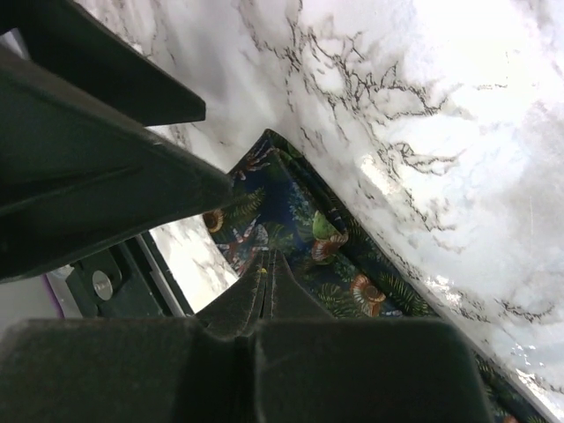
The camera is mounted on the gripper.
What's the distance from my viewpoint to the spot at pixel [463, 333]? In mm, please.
It's 170 millimetres away.

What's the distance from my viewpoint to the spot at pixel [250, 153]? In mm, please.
It's 177 millimetres away.

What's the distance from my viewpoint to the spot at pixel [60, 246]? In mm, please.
It's 111 millimetres away.

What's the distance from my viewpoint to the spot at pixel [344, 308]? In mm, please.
It's 189 millimetres away.

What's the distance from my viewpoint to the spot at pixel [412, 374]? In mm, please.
It's 31 millimetres away.

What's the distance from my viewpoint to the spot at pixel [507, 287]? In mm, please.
It's 156 millimetres away.

